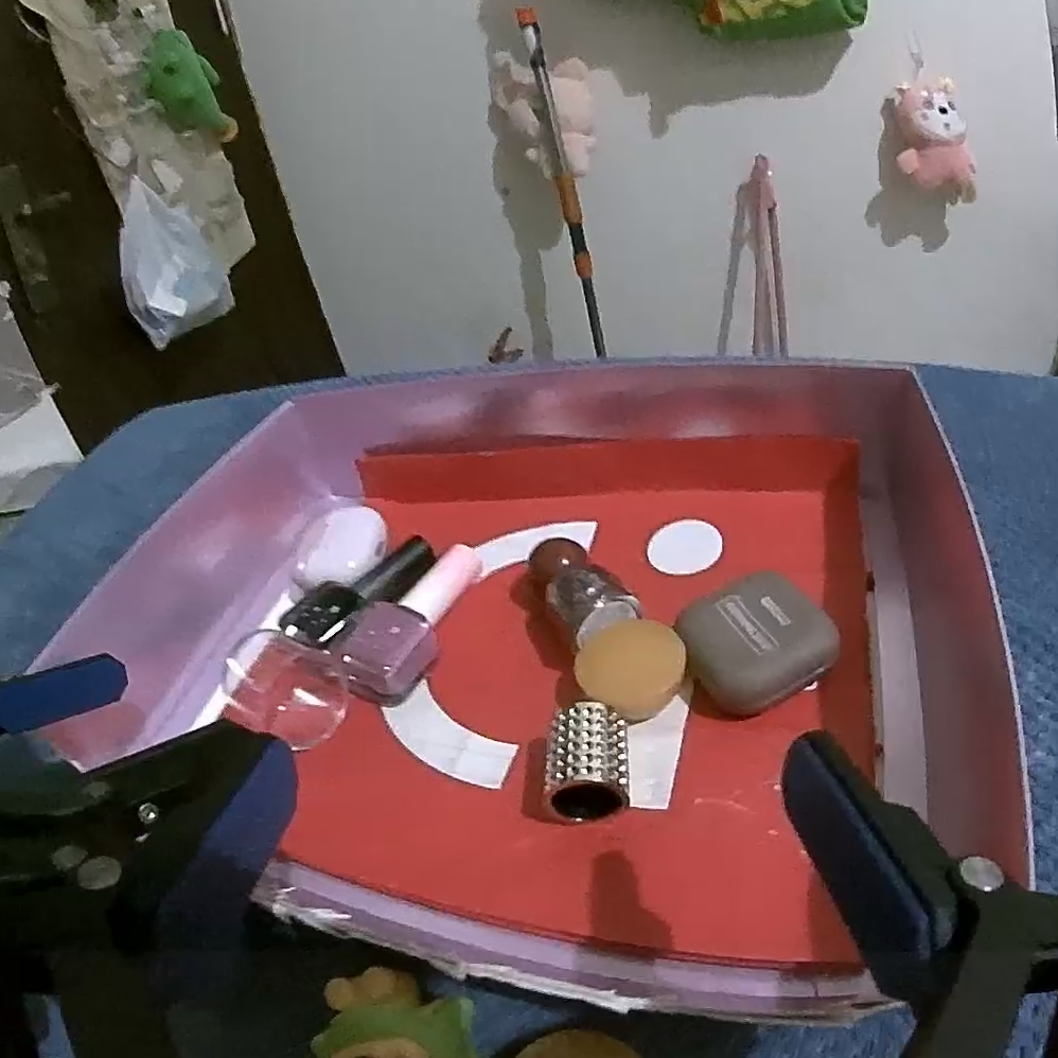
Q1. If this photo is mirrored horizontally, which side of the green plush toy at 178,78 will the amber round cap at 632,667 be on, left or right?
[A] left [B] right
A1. [A] left

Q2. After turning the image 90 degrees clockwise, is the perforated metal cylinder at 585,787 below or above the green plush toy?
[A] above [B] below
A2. [B] below

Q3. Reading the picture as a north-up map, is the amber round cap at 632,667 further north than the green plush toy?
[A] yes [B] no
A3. [B] no

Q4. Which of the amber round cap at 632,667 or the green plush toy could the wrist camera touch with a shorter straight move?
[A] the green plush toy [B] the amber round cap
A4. [B] the amber round cap

